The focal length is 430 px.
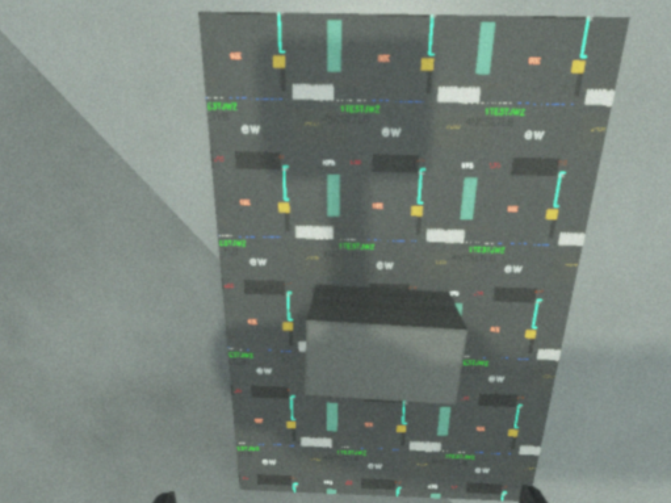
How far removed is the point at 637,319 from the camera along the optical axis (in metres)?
0.188

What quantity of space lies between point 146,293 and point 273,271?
68mm

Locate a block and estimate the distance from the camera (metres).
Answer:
(384,344), 0.147 metres

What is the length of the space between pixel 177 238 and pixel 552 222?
0.509 ft

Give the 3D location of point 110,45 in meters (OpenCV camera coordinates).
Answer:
(-0.084, -0.077, 0.169)

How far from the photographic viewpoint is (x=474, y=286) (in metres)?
0.174

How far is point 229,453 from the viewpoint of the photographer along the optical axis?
0.751 feet

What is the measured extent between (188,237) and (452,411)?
0.465 ft

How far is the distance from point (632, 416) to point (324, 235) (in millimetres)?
175

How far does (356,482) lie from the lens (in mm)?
209

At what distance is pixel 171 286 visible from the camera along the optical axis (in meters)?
0.201

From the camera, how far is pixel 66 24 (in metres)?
0.168

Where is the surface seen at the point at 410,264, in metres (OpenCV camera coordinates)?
(0.030, 0.006, 0.173)

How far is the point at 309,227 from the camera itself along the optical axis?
0.562 feet

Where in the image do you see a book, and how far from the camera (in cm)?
(403, 205), 16.6 cm

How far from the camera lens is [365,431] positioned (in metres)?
0.199
